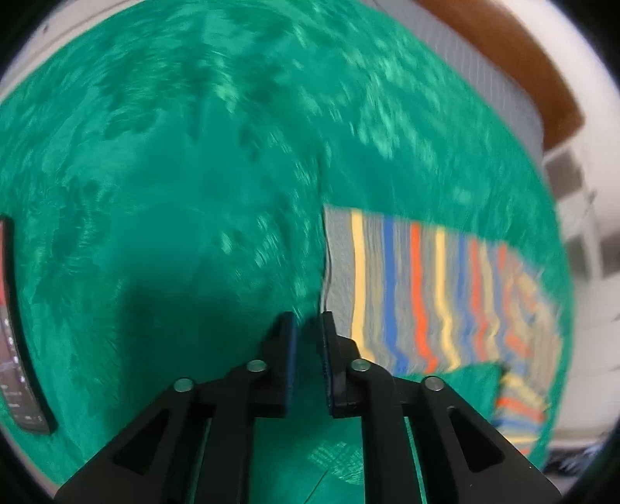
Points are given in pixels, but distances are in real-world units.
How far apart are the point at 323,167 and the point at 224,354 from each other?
0.13 m

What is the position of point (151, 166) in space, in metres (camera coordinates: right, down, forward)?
(-0.089, -0.052, 0.110)

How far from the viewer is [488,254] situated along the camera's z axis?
0.20 m

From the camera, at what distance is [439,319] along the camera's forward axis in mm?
150

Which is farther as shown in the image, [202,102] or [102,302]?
[202,102]

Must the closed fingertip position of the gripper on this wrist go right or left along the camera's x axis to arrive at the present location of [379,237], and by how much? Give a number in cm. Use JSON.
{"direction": "right", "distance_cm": 4.8}

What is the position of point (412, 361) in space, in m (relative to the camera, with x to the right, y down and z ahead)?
(0.071, 0.070, 0.137)

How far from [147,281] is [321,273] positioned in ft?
0.30

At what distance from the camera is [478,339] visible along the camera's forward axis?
16.4cm

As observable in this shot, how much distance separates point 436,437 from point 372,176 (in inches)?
6.37

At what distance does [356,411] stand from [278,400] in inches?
0.99

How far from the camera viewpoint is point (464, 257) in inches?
6.93

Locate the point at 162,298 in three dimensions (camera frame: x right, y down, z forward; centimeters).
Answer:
(-6.8, 2.0, 9.9)

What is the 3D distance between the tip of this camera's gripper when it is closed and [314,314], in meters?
0.009

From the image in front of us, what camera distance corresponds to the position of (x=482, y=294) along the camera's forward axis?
17.4 cm

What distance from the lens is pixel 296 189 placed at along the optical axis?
0.14 meters

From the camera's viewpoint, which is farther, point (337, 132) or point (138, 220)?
point (337, 132)

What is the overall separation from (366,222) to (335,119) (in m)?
0.09

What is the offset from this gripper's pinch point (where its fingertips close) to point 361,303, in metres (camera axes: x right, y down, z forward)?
(0.032, -0.008, 0.003)

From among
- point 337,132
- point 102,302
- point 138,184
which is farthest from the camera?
point 337,132

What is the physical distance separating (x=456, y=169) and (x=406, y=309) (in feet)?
0.62

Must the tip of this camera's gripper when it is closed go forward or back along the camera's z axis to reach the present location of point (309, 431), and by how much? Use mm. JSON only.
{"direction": "back", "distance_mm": 25}

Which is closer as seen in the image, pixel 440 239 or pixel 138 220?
pixel 138 220

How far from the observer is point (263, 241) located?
0.12 meters

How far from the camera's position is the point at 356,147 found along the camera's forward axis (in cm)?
16.6

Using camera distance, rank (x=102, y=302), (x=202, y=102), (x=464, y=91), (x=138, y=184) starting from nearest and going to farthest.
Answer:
(x=102, y=302) < (x=138, y=184) < (x=202, y=102) < (x=464, y=91)

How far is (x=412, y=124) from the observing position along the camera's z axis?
0.21 m
